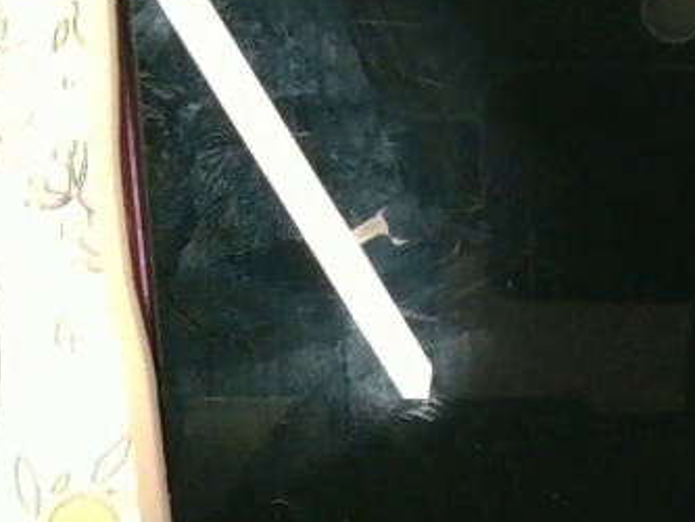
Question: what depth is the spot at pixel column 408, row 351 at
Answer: It's 7.7 cm away.

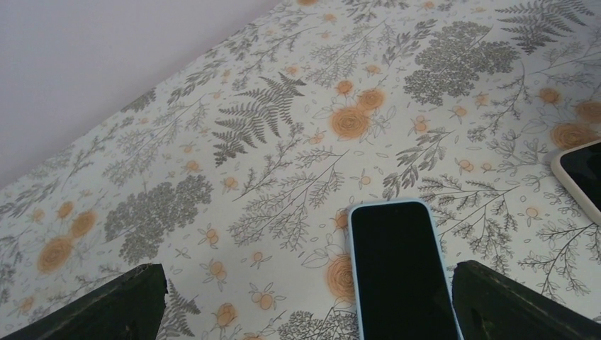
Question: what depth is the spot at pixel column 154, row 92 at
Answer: It's 44.9 cm away.

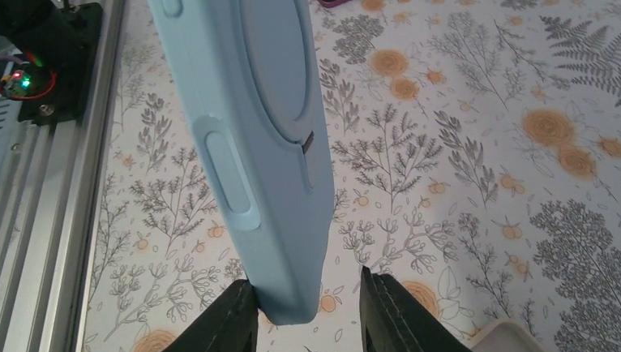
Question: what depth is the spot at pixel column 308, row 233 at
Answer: It's 10.3 cm away.

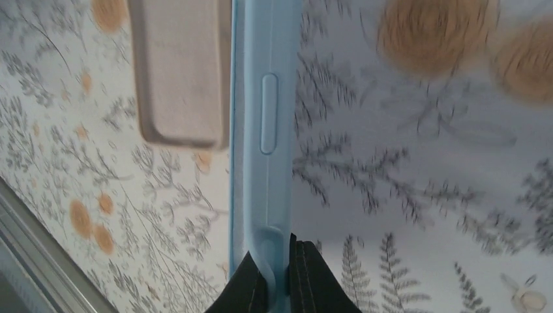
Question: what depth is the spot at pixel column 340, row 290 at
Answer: It's 6.1 cm away.

